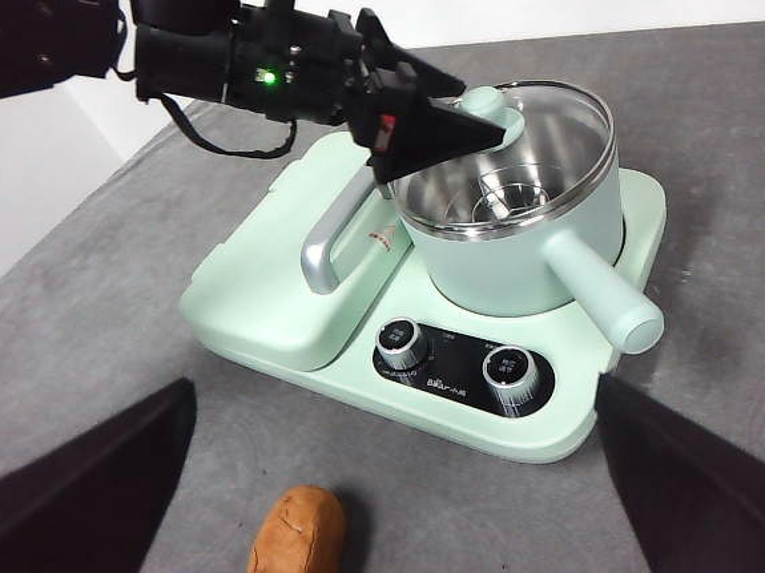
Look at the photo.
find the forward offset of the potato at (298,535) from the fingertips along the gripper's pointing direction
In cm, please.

18.0

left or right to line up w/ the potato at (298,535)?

left

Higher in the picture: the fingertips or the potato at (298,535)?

the fingertips

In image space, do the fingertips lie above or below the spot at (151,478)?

above

